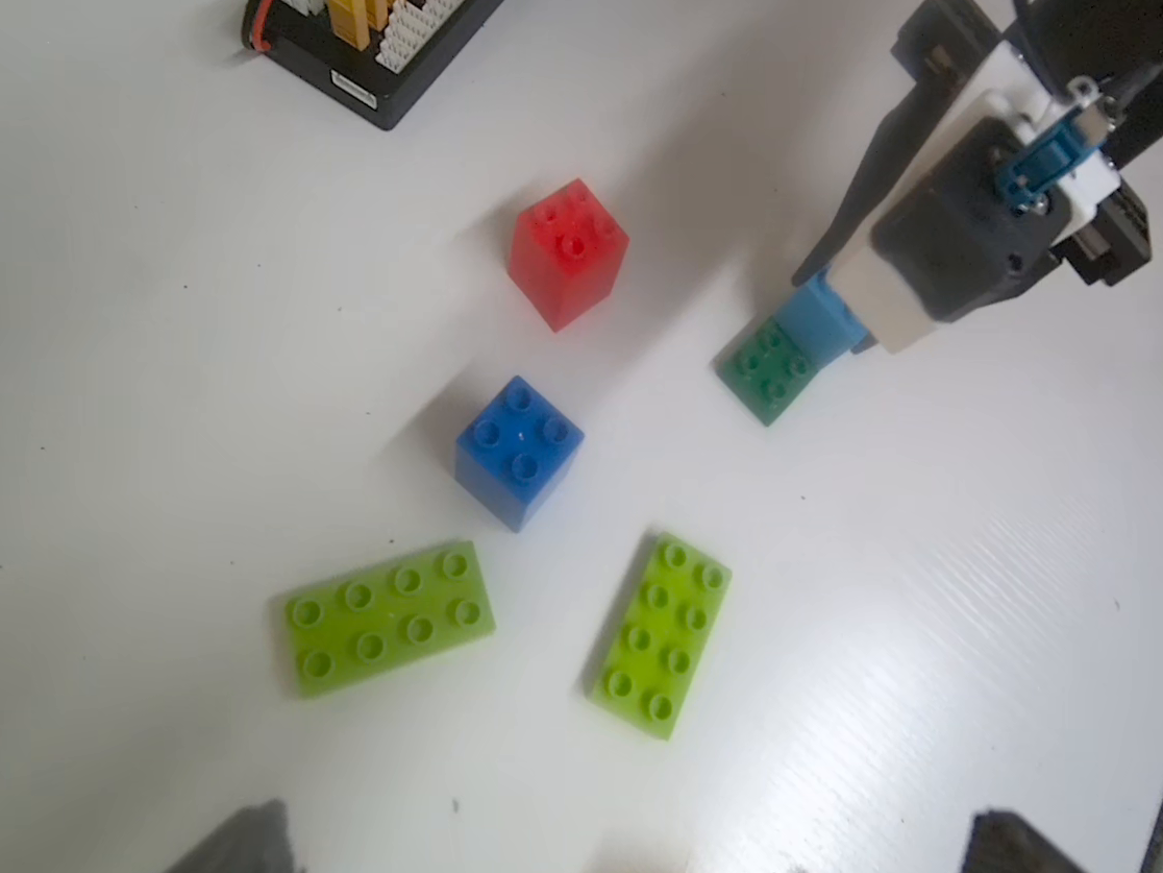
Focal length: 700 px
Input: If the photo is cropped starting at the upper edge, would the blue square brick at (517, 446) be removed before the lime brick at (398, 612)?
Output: yes
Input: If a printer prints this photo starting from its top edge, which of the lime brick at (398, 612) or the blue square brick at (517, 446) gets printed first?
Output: the blue square brick
